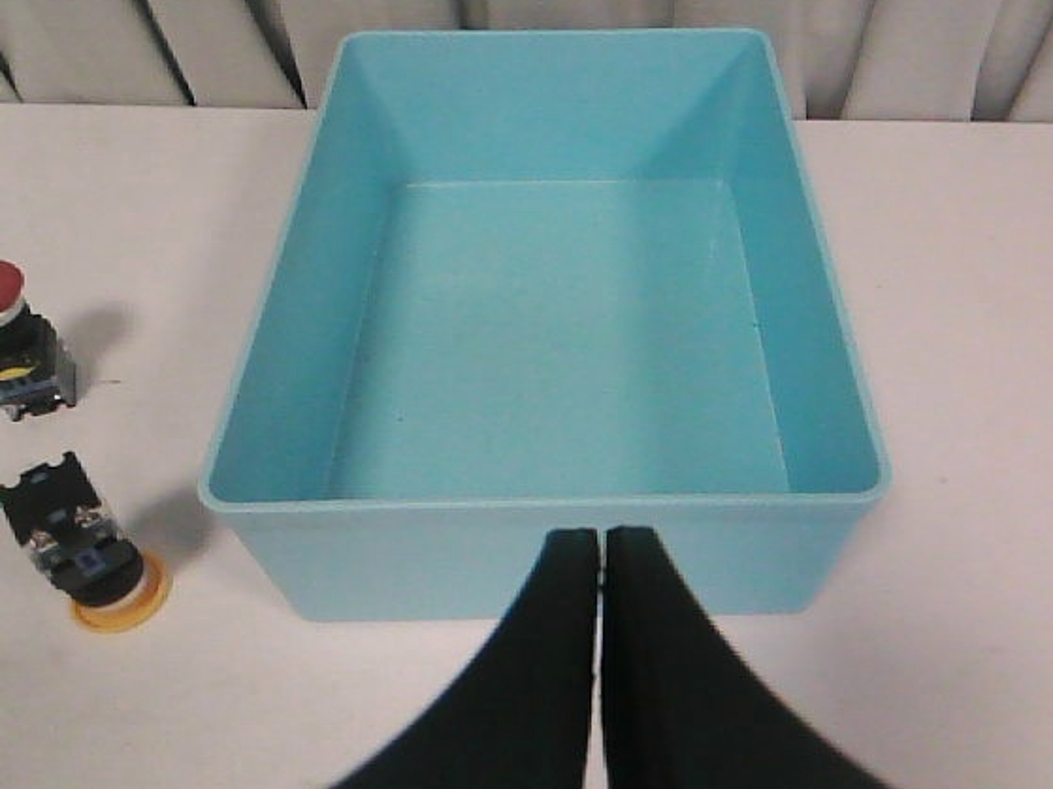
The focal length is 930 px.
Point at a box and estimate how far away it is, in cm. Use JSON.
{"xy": [550, 309], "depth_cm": 51.1}
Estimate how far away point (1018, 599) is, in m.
0.404
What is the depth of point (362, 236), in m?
0.512
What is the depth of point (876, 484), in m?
0.316
